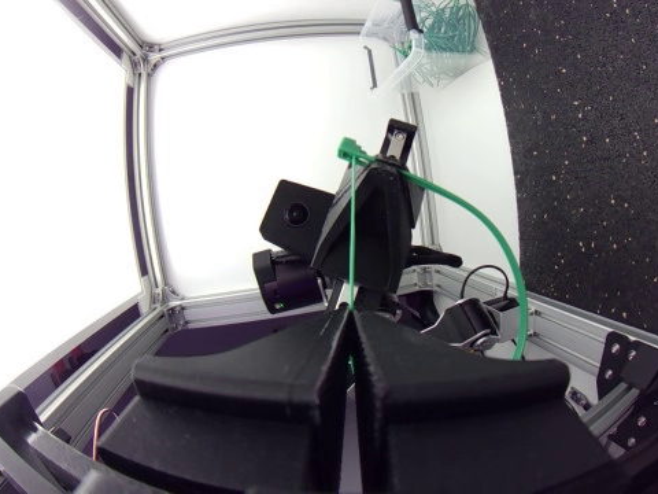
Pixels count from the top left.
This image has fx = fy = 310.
Q: How far is the surface at (115, 221) from me, looking through this camera? Round it. Don't use digits.
A: sixty-two centimetres
Q: How far is the surface at (322, 67) from me, looking through this camera? Round it. Don't use digits.
A: seventy-six centimetres
Q: How far is the surface at (348, 11) from me, looking through this camera? Round it. Don't use digits.
A: sixty-eight centimetres
Q: How far is the surface at (588, 324) from me, looking through this camera? Round it. Don't use digits.
A: thirty centimetres
Q: How far is the surface at (108, 290) from me, looking through this camera? Round it. Don't use digits.
A: fifty-six centimetres
